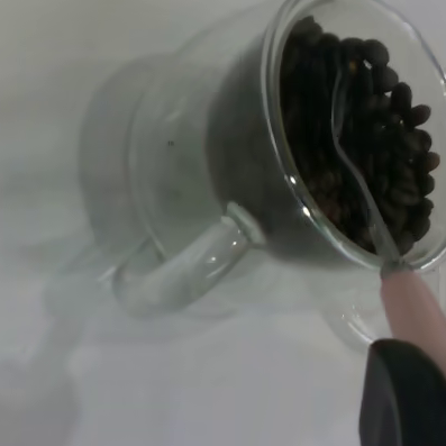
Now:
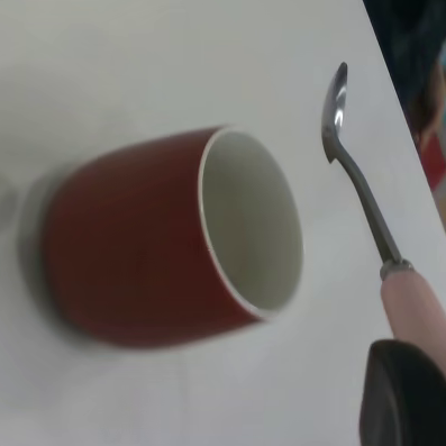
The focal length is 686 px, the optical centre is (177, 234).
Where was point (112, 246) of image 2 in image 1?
out of view
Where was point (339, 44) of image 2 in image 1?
out of view
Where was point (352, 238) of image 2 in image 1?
out of view
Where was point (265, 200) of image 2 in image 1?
out of view
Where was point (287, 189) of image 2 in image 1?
out of view
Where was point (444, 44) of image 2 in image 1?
out of view
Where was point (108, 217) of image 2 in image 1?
out of view
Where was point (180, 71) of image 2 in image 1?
out of view
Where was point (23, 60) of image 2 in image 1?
out of view
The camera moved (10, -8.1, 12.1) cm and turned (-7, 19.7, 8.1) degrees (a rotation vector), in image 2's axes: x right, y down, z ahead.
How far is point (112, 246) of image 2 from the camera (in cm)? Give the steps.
In image 1: out of view, so can't triangulate
Depth ~ 26.7 cm
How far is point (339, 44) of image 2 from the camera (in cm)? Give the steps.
In image 1: out of view, so can't triangulate
Depth ~ 65.9 cm
